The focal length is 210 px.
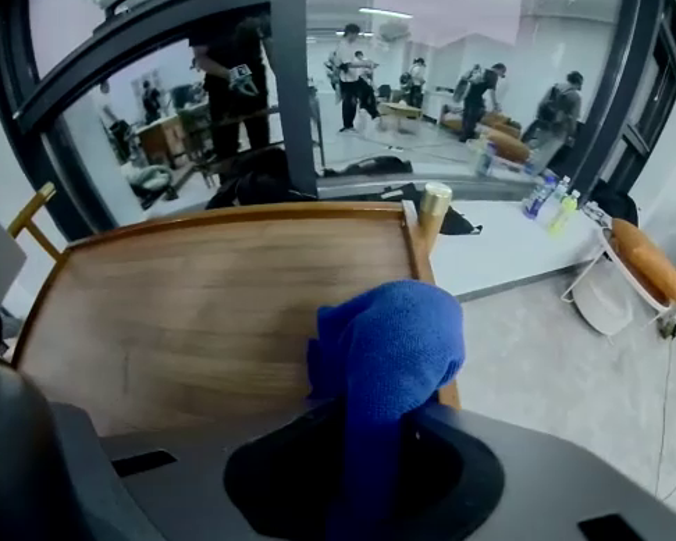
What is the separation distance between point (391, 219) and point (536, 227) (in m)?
0.949

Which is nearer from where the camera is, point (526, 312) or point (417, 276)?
point (417, 276)

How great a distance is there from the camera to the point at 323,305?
15.2cm

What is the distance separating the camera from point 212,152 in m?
1.055

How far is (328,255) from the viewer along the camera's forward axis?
184 mm

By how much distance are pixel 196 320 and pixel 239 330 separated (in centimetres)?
4.4

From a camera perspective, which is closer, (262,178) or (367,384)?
(367,384)

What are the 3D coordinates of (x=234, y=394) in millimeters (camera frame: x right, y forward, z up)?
(-69, 117, -77)

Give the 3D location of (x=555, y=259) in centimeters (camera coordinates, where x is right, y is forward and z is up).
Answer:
(113.9, 77.3, 9.6)

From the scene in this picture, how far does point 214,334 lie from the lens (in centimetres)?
14.6

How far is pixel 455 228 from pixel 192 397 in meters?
0.735

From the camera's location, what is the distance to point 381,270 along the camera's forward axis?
0.167m

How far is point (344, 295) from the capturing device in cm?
15.5

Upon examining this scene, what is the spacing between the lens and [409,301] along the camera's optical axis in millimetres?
96

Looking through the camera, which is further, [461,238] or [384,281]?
[461,238]

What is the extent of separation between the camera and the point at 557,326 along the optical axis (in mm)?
738

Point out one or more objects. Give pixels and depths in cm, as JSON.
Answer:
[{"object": "cloth", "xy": [388, 344], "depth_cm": 8.5}]

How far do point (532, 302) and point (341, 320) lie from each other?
127.5 cm
